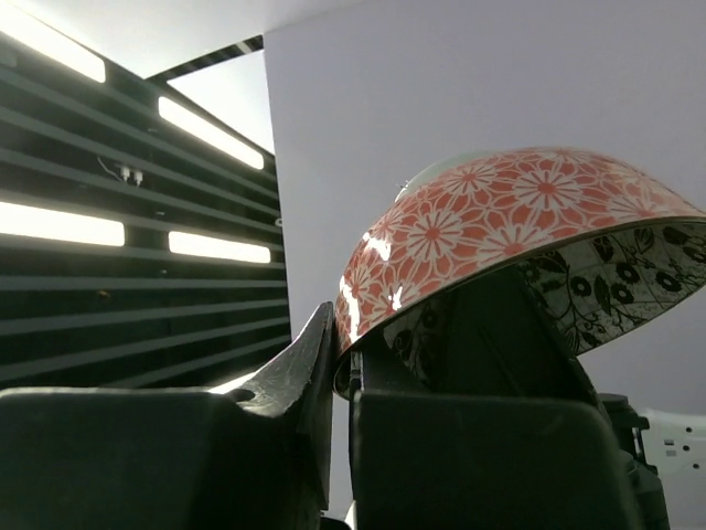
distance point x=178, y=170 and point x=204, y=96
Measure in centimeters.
170.6 centimeters

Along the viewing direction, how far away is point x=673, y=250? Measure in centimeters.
14.3 centimeters

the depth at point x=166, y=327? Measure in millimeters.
2737 millimeters

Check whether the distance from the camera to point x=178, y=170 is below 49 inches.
no

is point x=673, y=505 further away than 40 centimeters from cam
yes

